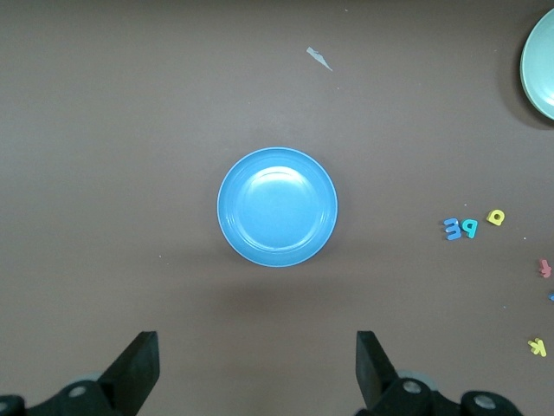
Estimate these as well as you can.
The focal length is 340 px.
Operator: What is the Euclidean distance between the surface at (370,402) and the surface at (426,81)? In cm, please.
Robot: 56.2 centimetres
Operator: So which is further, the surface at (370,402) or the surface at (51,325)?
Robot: The surface at (51,325)
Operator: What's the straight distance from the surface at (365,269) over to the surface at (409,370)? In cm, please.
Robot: 20.7 centimetres
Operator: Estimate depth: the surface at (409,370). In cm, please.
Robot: 60.7 centimetres
